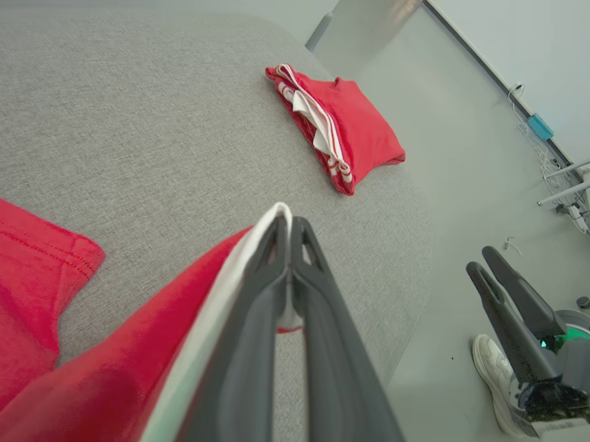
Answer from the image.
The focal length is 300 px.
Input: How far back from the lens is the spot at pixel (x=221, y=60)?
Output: 13.6 in
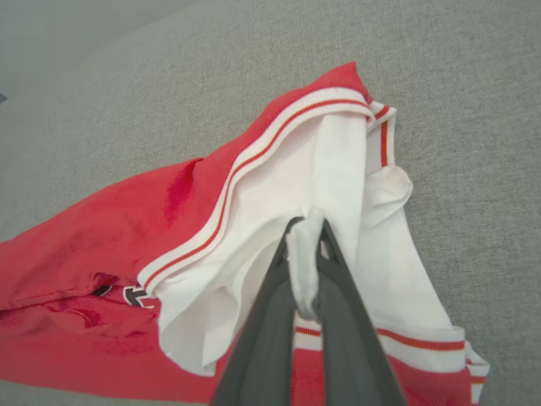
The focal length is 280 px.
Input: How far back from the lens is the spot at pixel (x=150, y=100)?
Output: 11.1 in
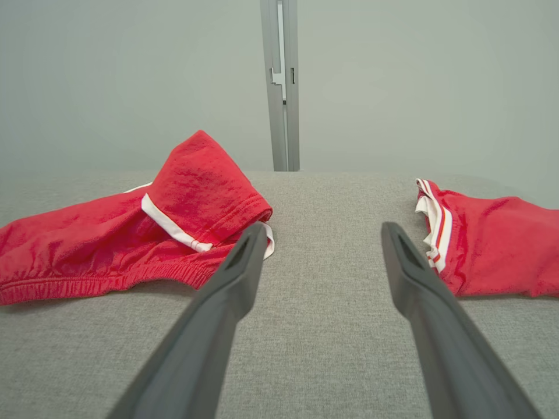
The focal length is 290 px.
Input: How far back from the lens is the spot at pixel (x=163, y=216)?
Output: 10.8 in
